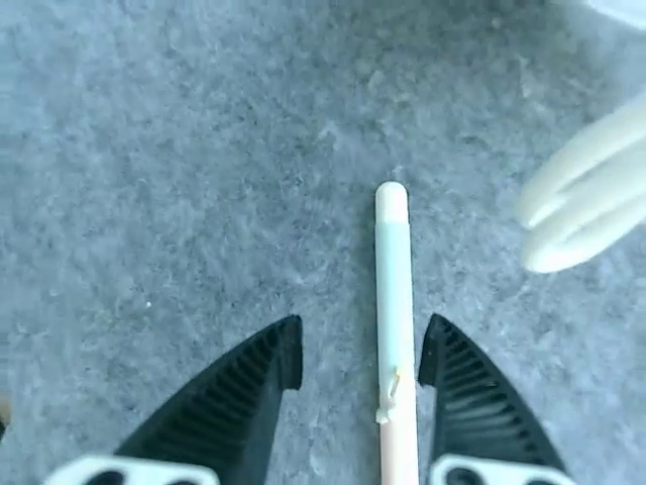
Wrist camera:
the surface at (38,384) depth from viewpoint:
155 millimetres.
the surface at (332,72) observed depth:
169 millimetres.
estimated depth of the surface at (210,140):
165 millimetres.
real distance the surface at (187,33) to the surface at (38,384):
135 millimetres.
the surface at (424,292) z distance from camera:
162 millimetres.
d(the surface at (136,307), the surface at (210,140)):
64 millimetres.
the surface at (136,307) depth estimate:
159 millimetres.
